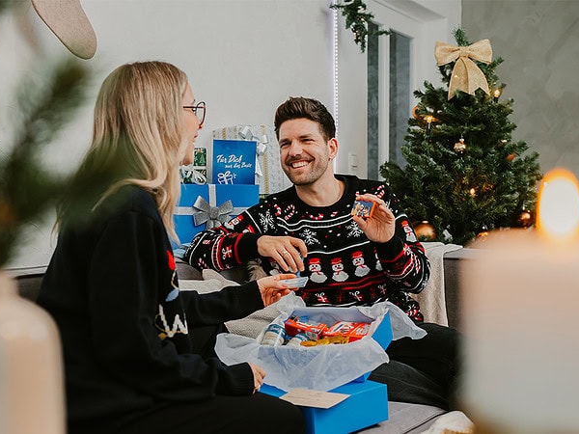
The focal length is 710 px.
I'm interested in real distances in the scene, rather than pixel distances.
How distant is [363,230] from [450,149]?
1.48 metres

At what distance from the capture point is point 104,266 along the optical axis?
3.44 ft

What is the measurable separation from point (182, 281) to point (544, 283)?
5.75 ft

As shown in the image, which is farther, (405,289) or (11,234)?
(405,289)

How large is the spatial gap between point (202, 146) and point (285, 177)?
19.8 inches

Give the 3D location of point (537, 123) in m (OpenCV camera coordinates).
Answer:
(1.55, -0.58, 4.43)

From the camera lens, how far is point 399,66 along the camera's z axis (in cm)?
429

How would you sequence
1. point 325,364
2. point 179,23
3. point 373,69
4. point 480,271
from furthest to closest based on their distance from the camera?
1. point 373,69
2. point 179,23
3. point 325,364
4. point 480,271

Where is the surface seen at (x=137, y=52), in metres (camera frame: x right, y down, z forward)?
(-0.54, -0.58, 2.49)

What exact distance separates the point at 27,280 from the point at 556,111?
3.66m

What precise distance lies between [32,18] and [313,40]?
5.19ft

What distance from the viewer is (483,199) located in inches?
130

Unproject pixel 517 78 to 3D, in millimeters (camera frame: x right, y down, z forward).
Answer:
(1449, -880, 4511)

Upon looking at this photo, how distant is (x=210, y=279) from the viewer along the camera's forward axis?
2.01 metres

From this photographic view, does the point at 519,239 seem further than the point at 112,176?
No

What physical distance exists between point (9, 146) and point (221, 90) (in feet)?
8.58

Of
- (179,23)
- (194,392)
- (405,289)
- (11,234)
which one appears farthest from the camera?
(179,23)

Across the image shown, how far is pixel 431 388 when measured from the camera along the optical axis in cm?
189

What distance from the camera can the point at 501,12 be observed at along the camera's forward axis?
181 inches

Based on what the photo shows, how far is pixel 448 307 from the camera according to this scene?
2.40m

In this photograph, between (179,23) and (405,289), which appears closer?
(405,289)

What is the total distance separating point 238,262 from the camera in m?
2.07

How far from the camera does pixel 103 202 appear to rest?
366 millimetres
